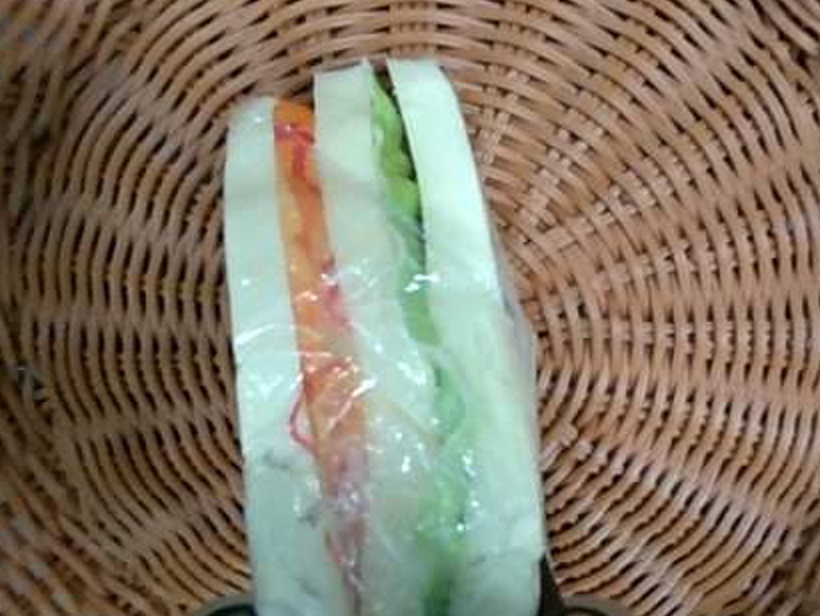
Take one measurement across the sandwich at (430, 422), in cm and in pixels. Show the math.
True size ≈ 4.8 cm
Edge pixels: (241, 437), (534, 414)
Apparent size = √((534 − 241)² + (437 − 414)²) = 294 px
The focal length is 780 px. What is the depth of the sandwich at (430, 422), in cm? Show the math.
Distance = focal length × true size / apparent size = 780 × 4.8 / 294 = 12.7 cm
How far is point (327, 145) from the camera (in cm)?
15.1
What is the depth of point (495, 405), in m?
0.131
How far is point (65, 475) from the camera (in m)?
0.208
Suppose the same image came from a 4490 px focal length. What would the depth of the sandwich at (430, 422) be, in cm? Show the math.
Distance = focal length × true size / apparent size = 4490 × 4.8 / 294 = 73.3 cm
